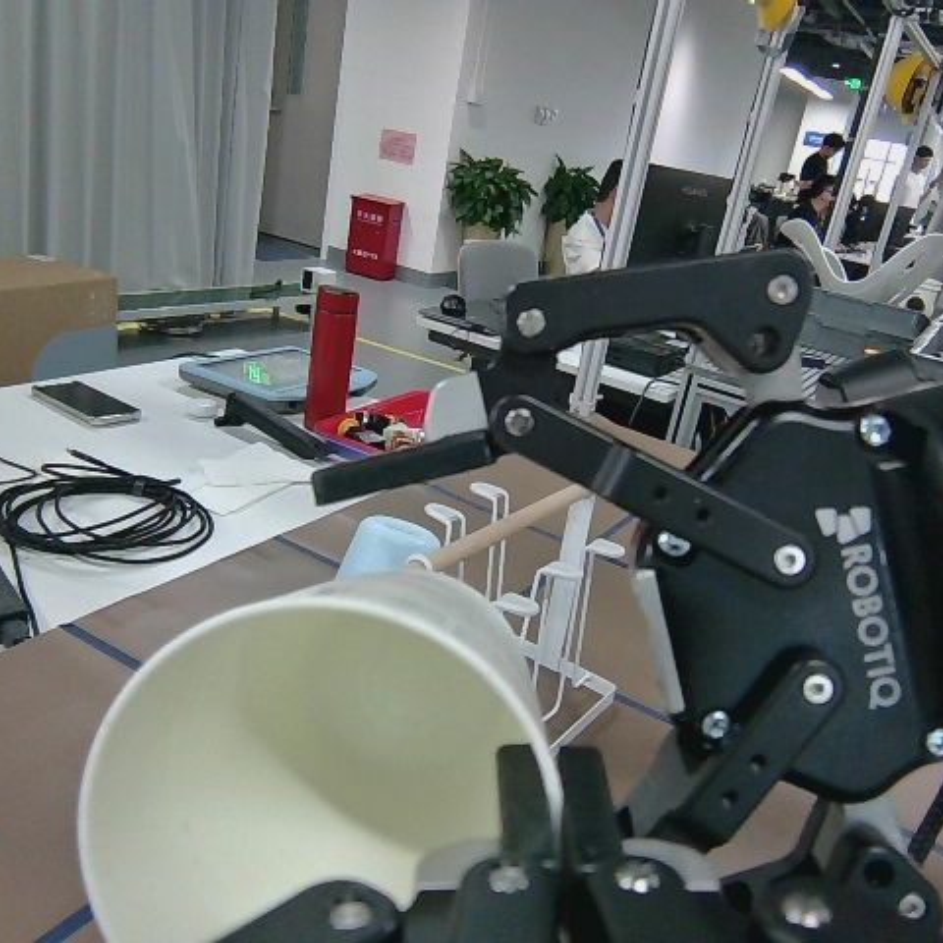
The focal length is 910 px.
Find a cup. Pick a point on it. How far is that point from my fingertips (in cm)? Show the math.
Where the fingertips would meet: pixel (562, 802), depth: about 16.0 cm
Cup: pixel (305, 741), depth: about 20.9 cm
Ahead = object depth - fingertip depth = 20.9 - 16.0 = 4.9 cm
Right of the fingertips: about -5.5 cm
Down from the fingertips: about 0.4 cm
Total distance = sqrt(ahead^2 + right^2 + down^2) = sqrt(4.9^2 + (-5.5)^2 + 0.4^2) = 7.4 cm
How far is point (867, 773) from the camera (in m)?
0.178
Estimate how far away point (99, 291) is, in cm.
310.8
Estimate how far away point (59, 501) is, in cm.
104.8
